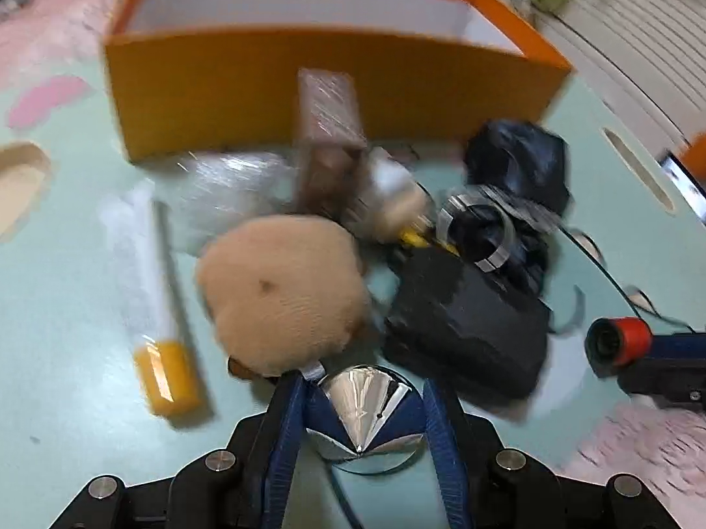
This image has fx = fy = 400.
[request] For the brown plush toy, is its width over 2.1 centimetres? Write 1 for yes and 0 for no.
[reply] 1
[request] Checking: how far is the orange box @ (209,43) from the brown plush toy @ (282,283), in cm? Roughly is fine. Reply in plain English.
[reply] Somewhere around 9 centimetres.
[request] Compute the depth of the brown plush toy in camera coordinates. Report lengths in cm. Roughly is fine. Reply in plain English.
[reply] 12 centimetres.
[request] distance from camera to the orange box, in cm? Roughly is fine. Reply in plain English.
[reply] About 12 centimetres.
